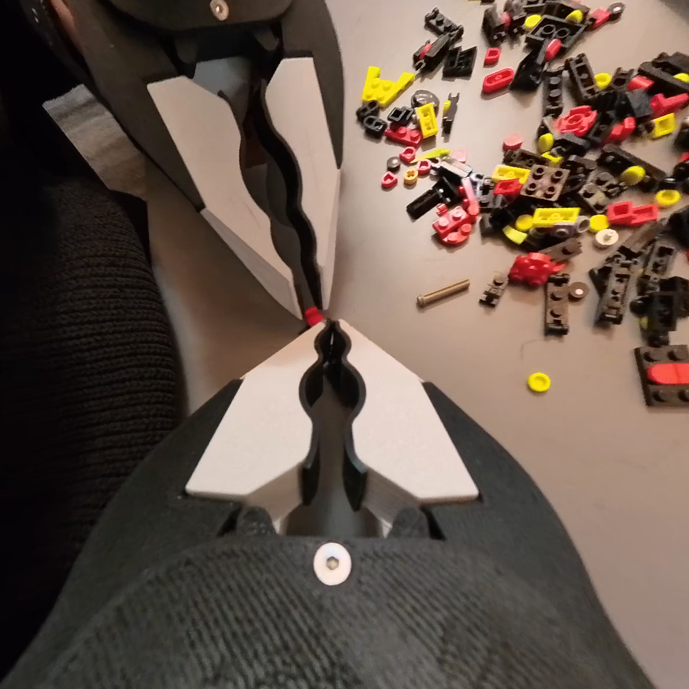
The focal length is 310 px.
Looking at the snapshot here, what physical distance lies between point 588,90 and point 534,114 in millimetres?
23

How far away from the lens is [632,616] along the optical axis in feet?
0.373

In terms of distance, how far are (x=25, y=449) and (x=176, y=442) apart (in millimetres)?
103

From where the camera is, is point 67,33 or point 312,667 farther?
point 67,33

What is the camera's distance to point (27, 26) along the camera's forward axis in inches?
6.83

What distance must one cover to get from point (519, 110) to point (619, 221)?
0.083 meters

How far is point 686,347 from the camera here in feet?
0.422

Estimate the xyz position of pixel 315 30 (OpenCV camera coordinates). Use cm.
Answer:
(-1.2, -12.2, 12.3)

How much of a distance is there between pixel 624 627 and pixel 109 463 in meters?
0.215

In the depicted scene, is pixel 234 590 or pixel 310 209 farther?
pixel 310 209

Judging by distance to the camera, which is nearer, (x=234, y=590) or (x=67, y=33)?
(x=234, y=590)

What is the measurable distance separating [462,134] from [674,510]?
0.648ft

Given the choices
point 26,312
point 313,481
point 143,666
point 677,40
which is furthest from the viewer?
point 677,40

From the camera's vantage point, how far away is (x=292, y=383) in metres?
0.093

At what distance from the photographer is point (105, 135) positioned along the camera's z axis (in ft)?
0.827

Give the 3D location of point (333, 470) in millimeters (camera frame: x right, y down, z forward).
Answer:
(-6, 61, 148)

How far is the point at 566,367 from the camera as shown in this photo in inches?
5.46

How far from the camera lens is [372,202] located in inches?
7.14

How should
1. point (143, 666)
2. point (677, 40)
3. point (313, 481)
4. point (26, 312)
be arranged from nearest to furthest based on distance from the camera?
1. point (143, 666)
2. point (313, 481)
3. point (26, 312)
4. point (677, 40)

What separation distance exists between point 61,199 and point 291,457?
20.8cm

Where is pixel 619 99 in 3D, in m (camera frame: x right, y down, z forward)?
(0.127, -0.114, 0.153)

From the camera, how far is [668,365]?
0.125 metres

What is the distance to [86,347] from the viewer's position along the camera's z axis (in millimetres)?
145
